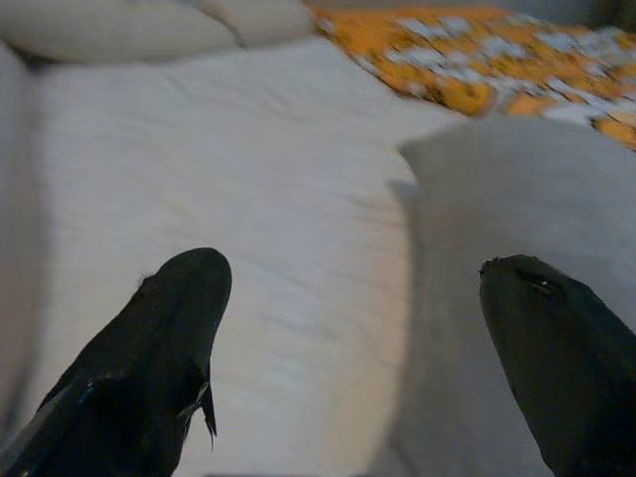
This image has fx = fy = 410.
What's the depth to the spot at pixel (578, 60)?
Approximately 1015 millimeters
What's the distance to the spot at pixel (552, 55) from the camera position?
Approximately 1036 millimeters
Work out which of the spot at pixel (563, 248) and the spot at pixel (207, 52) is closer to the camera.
The spot at pixel (563, 248)
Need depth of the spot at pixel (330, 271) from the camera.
Approximately 405 millimeters
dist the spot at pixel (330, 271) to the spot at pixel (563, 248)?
Approximately 208 millimeters
